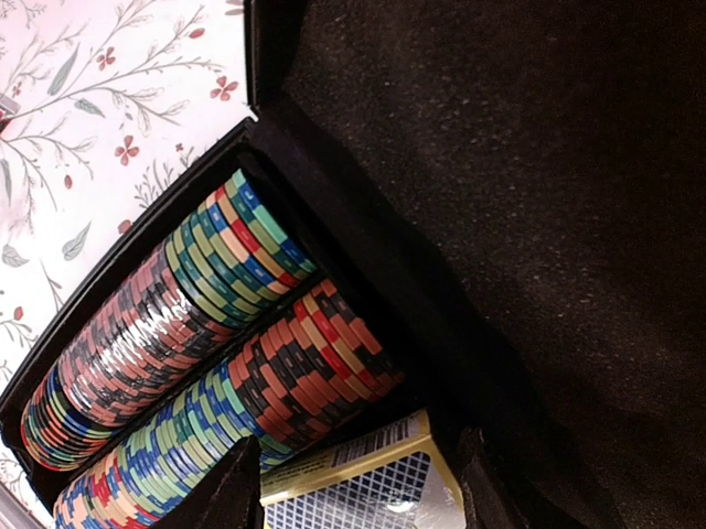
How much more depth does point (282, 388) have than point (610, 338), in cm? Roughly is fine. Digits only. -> 3
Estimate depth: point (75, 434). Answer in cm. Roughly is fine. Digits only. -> 11
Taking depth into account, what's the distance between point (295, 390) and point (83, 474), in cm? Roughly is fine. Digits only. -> 12
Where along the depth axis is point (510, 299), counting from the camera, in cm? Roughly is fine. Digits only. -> 8
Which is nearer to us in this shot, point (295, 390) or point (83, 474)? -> point (295, 390)
